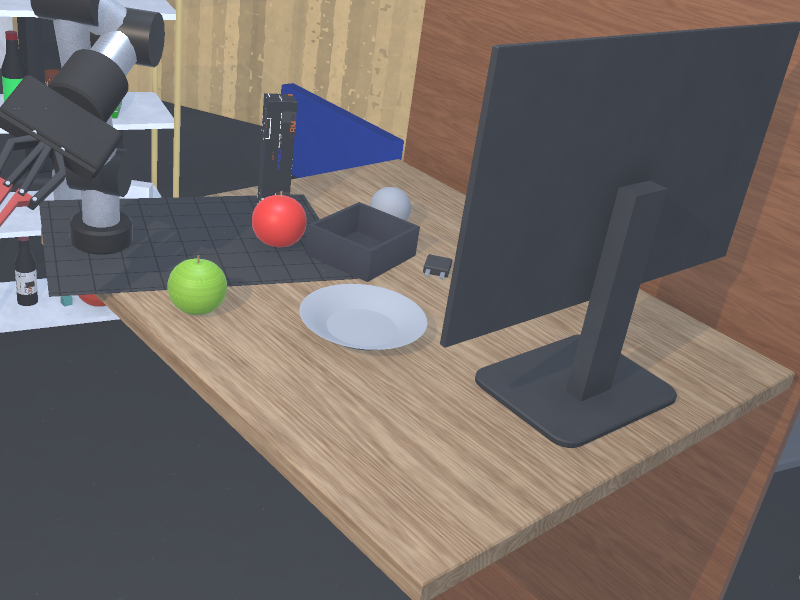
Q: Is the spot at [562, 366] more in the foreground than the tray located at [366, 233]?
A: yes
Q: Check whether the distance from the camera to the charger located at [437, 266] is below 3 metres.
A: yes
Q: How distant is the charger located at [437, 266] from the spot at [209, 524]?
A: approx. 1.12 metres
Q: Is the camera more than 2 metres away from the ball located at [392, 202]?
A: no
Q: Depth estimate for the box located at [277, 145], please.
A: approx. 1.46 metres
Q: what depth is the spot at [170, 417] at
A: approx. 2.57 metres
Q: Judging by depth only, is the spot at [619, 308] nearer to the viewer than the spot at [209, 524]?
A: yes
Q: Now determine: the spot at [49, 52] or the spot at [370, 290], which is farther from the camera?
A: the spot at [49, 52]
